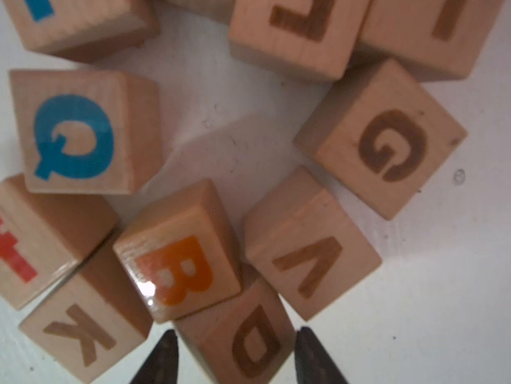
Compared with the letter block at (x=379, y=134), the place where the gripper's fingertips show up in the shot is lower.
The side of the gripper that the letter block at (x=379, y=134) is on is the right.
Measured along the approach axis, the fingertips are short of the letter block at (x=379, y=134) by 1 cm.
